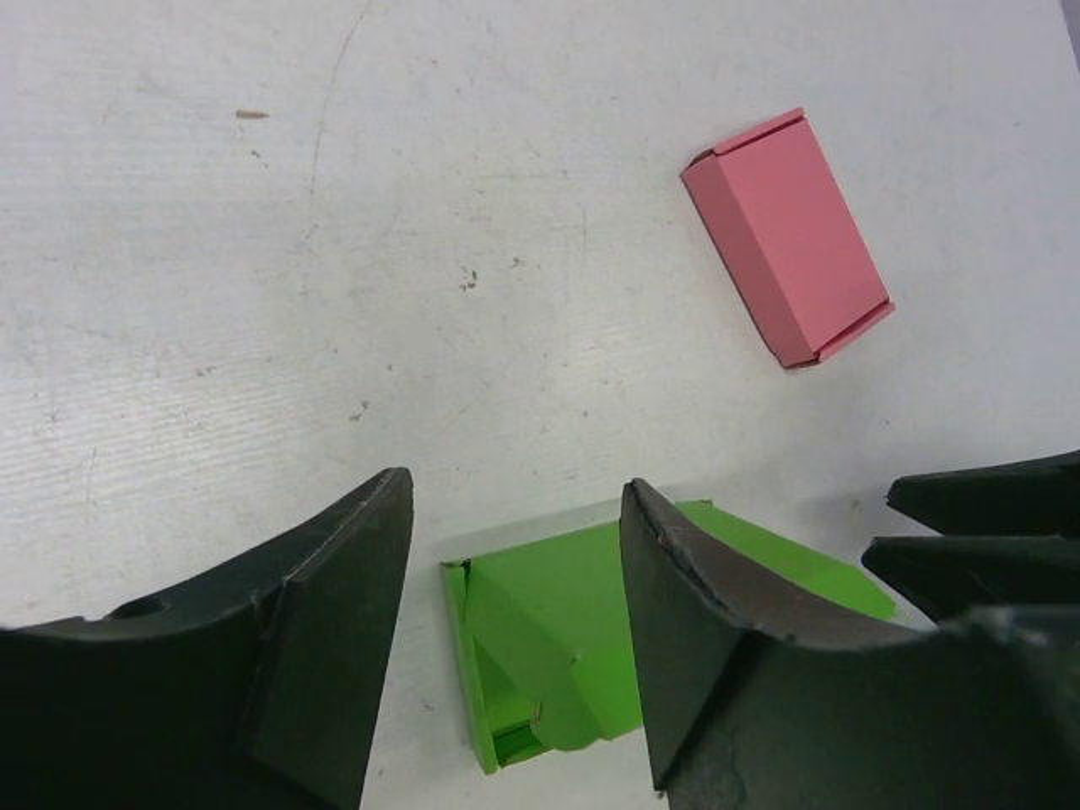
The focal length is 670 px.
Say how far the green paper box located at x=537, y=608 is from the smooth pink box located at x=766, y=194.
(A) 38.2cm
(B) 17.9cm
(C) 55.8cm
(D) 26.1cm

D

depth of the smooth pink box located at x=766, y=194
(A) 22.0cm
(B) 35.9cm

B

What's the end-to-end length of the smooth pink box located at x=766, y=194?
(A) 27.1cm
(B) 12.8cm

B

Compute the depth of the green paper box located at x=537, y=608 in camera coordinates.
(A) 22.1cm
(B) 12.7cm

A

